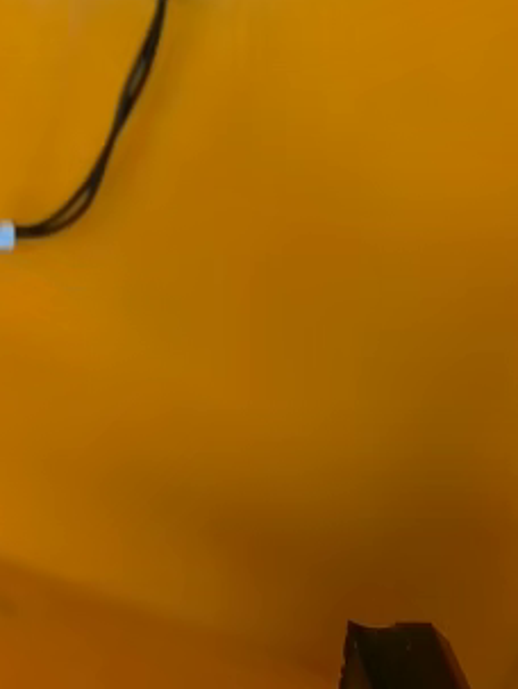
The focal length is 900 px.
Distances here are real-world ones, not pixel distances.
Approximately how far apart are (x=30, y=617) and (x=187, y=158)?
107 millimetres

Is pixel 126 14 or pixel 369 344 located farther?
pixel 369 344

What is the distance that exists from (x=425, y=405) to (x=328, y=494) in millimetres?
30

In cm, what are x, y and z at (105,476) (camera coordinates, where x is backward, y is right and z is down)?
(-20.5, -3.5, 3.0)

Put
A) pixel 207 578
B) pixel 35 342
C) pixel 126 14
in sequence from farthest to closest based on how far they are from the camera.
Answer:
pixel 207 578 → pixel 35 342 → pixel 126 14

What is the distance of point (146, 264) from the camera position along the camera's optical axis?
0.621ft

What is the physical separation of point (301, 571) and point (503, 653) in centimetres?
5.4

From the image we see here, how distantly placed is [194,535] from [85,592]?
0.029 m

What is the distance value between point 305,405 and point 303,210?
0.145 ft

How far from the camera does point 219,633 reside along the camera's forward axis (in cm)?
22.2

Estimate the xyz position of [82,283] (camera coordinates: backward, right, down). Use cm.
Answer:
(-18.9, -3.8, -1.3)

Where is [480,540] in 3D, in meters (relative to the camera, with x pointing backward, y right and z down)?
(-0.220, 0.050, 0.044)

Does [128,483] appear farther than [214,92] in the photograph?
Yes

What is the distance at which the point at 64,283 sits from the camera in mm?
189

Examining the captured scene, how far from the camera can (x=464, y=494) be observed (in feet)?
0.708

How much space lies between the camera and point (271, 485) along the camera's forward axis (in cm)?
21.0

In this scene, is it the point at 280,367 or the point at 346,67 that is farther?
the point at 280,367

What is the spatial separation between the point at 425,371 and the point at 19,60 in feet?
0.361

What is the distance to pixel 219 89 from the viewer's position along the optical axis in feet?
0.585

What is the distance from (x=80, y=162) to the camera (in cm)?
18.0

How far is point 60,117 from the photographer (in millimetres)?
176

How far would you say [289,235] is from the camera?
0.190 m

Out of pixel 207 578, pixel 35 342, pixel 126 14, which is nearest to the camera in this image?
pixel 126 14
